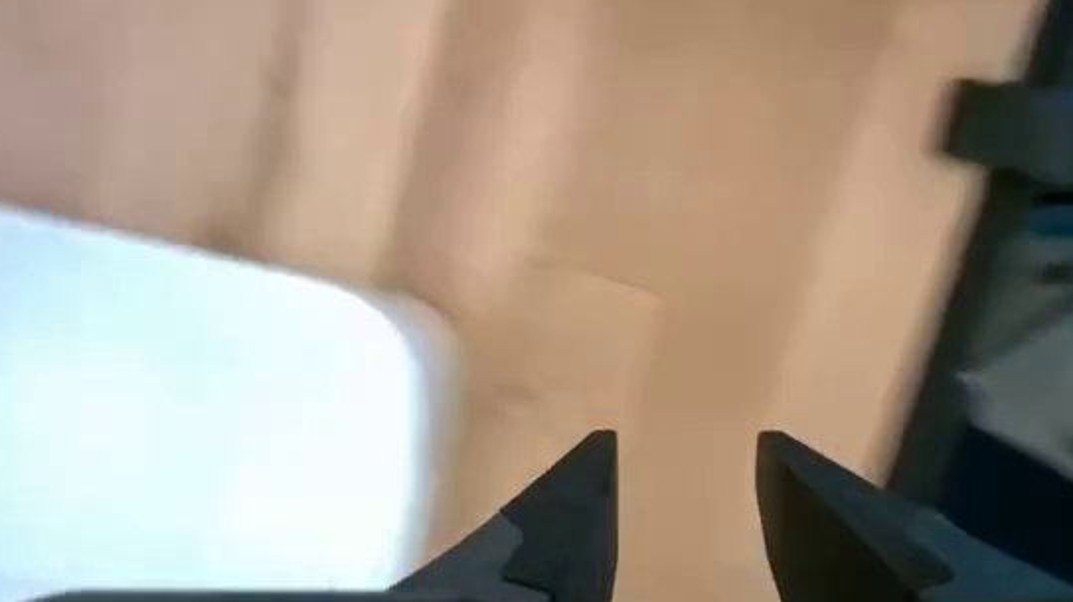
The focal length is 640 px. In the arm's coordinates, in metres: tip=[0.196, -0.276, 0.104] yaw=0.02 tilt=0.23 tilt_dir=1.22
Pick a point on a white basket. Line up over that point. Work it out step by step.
White basket: at (194, 427)
Going straight down, the gripper lands at: (624, 361)
Gap right in the picture ≈ -0.150 m
Gap up in the picture ≈ -0.022 m
Picture right, in the arm's axes = (cos(yaw), sin(yaw)) = (cos(0.02), sin(0.02)) = (1.000, 0.020)
Picture up, in the arm's axes = (-sin(yaw), cos(yaw)) = (-0.020, 1.000)
Move = gap right × picture right + gap up × picture up = -0.150 × (1.000, 0.020) + (-0.022) × (-0.020, 1.000) = (-0.150, -0.025) m
Goal = tip + move = (0.196, -0.276) + (-0.150, -0.025) = (0.046, -0.301) m
Length of the move = √((-0.150)² + (-0.025)²) = 0.152 m
Already lined up (within 0.02 m)? 0.152 ≥ 0.02, so no
